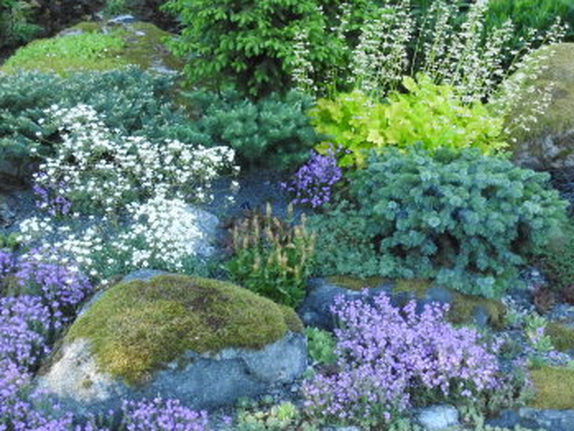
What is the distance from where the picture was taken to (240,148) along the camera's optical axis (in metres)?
5.11

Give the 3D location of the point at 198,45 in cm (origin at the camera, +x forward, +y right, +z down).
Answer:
(591, -67, -128)

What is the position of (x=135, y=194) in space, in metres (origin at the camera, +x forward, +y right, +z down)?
(5.04, -0.98, -0.13)

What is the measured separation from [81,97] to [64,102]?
289 mm

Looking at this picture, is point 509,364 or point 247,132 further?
point 247,132

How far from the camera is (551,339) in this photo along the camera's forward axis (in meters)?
4.32

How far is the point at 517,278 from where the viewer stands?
4.88 meters

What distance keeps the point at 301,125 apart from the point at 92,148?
1355mm

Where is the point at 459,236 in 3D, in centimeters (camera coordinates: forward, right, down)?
(433, 96, 11)

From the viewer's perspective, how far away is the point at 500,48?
673cm

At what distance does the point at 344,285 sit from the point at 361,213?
59cm

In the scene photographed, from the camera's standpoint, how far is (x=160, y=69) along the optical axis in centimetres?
754

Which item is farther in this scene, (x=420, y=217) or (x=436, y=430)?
(x=420, y=217)

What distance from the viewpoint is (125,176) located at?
5.02 metres

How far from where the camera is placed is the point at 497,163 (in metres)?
4.56

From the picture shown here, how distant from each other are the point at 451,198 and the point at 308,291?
96cm

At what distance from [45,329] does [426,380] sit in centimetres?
195

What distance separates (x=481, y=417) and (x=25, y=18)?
26.7 feet

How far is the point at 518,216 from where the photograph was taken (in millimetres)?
4373

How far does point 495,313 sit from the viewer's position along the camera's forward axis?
4.43 metres

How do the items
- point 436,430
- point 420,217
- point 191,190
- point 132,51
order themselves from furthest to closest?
1. point 132,51
2. point 191,190
3. point 420,217
4. point 436,430

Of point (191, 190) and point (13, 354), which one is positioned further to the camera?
point (191, 190)

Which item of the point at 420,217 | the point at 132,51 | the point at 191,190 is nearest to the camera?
the point at 420,217
